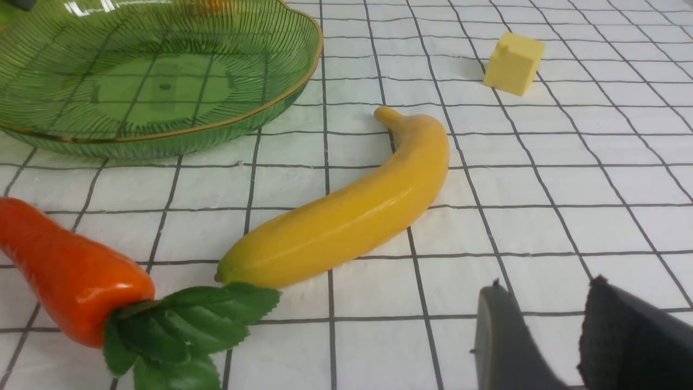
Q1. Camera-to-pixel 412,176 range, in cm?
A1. 27.9 cm.

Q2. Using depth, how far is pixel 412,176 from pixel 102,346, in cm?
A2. About 17.5 cm apart.

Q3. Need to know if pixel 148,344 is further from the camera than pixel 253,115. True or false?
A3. false

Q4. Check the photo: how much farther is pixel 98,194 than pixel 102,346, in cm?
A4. 9.3 cm farther.

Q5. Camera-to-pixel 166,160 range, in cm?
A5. Estimated at 33.3 cm.

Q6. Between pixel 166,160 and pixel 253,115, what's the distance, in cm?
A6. Roughly 6.6 cm.

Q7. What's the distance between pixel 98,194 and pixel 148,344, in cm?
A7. Approximately 15.2 cm.

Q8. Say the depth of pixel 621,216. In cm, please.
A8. It's 31.2 cm away.

